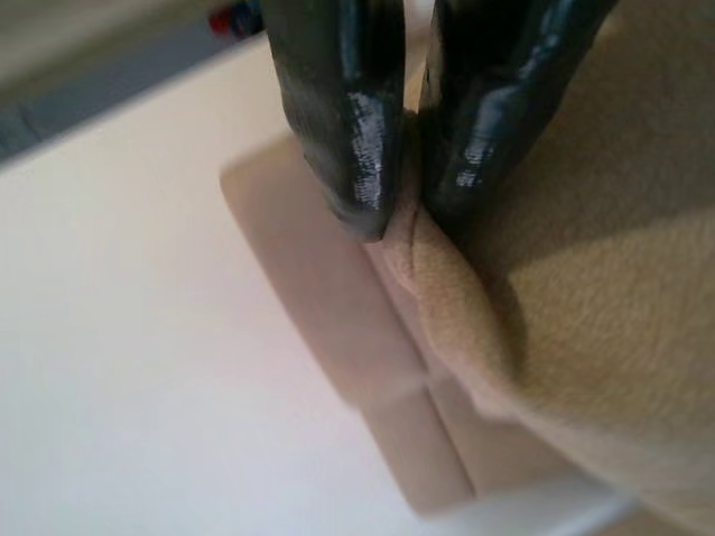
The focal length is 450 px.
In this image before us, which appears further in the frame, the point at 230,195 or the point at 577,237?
the point at 230,195

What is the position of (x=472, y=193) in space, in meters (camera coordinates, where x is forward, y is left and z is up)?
(0.077, -0.020, 0.013)

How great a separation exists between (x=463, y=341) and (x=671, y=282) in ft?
0.113

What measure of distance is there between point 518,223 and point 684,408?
0.131 feet

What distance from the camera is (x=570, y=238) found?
0.078m

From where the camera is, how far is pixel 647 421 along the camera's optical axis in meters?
0.074

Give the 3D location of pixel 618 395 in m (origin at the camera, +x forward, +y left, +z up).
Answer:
(0.073, -0.043, -0.021)

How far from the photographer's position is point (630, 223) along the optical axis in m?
0.074

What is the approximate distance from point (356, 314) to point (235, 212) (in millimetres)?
334

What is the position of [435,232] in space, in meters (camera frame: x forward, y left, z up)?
(0.083, -0.014, 0.006)

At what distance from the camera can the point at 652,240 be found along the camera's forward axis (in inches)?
2.88

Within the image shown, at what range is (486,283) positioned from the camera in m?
0.085

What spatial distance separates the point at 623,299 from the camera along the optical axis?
74 millimetres

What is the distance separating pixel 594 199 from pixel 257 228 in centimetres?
89.9

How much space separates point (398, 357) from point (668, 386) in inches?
35.00

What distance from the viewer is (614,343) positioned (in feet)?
0.242

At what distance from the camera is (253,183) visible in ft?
3.031

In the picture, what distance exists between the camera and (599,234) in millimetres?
76

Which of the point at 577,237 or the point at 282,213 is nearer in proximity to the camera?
the point at 577,237
